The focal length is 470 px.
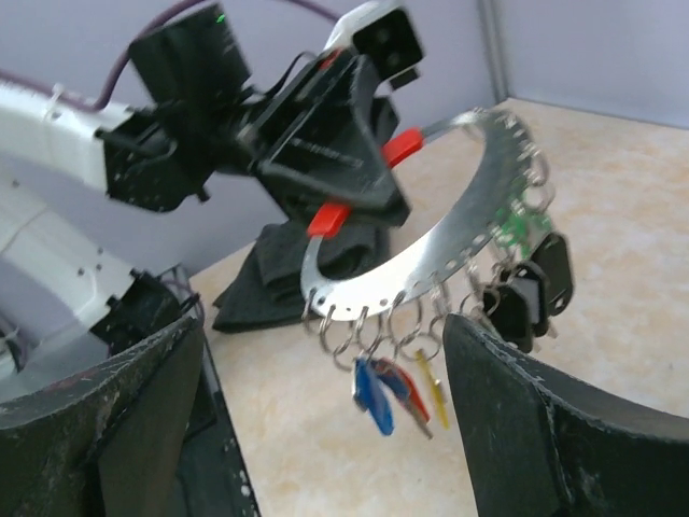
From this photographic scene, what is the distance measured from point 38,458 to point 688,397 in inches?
17.38

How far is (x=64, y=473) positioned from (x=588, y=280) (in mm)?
519

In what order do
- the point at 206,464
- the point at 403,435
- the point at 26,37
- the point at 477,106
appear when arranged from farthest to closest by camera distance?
the point at 477,106 > the point at 26,37 > the point at 206,464 > the point at 403,435

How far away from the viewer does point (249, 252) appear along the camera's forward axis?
0.729 meters

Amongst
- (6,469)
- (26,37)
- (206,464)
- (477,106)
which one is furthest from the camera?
(477,106)

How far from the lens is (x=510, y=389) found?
9.5cm

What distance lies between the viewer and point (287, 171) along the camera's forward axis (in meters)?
0.250

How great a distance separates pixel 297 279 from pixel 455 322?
0.491 m

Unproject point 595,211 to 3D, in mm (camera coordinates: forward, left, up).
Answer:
(574, -308, 57)

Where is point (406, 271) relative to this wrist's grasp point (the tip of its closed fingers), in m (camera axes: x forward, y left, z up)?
(0.051, -0.033, 0.016)

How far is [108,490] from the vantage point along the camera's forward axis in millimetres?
83

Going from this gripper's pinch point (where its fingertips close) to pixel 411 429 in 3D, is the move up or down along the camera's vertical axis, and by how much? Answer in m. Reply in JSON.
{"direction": "down", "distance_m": 0.135}

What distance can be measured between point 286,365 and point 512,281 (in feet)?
1.282

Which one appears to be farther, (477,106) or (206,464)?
(477,106)

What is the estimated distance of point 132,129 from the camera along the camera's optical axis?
1.187 feet

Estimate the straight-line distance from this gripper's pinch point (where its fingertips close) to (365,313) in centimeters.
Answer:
5.2

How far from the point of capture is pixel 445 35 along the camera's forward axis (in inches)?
34.09

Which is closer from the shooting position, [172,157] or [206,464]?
[172,157]

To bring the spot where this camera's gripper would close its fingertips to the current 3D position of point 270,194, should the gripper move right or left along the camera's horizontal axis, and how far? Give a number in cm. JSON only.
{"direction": "left", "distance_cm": 3.8}

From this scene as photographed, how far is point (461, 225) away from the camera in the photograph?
0.657 feet

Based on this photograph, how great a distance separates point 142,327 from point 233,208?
0.391 metres

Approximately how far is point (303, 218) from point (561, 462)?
0.229 meters

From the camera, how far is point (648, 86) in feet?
2.243

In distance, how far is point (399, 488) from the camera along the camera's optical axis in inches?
15.26

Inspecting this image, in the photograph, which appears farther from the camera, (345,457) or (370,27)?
(345,457)

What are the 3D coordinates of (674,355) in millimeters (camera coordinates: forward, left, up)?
(396, -280, -83)

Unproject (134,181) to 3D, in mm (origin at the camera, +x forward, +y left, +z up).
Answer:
(362, 165, 60)
